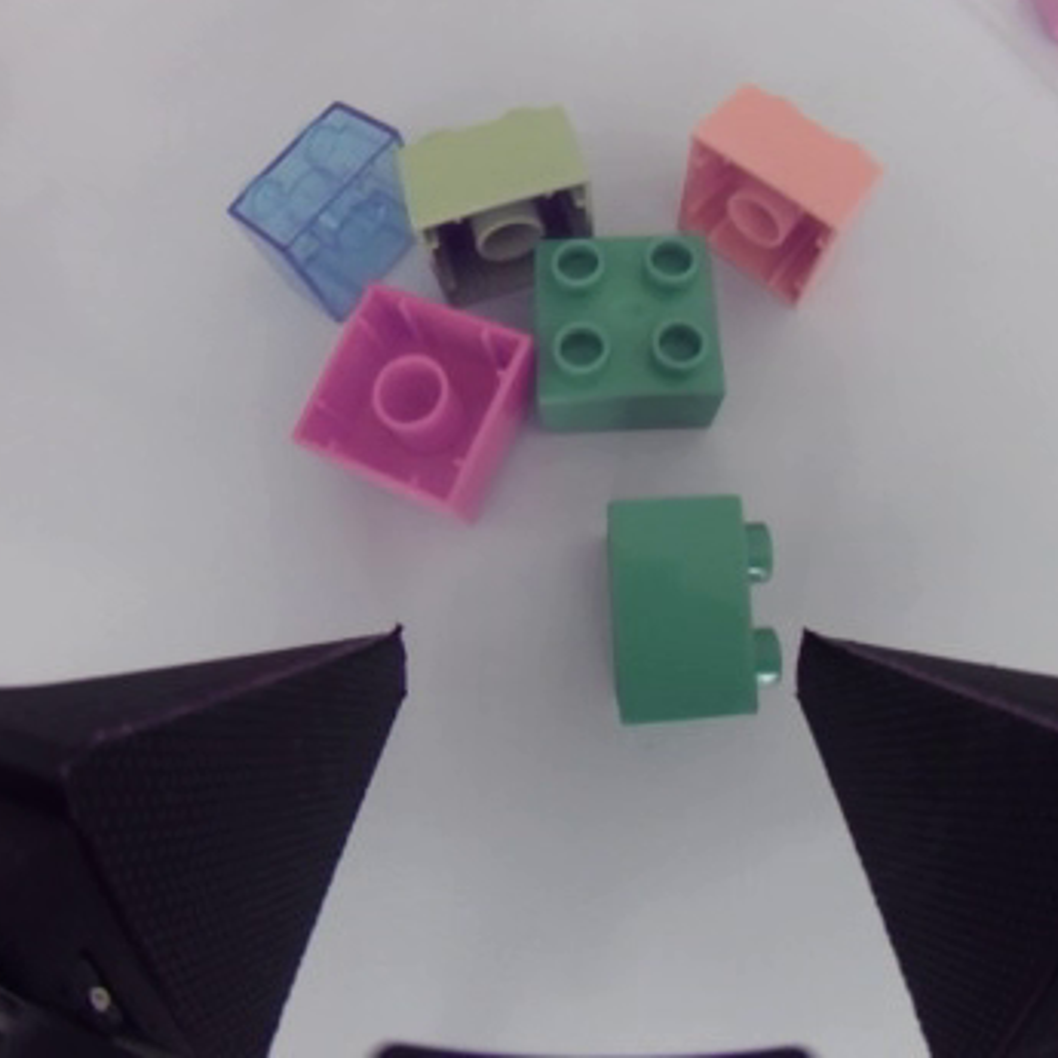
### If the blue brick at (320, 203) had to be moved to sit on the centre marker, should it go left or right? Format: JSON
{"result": "right"}

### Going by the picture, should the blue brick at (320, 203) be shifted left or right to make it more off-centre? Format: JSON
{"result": "left"}

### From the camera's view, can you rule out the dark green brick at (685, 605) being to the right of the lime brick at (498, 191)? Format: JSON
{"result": "no"}

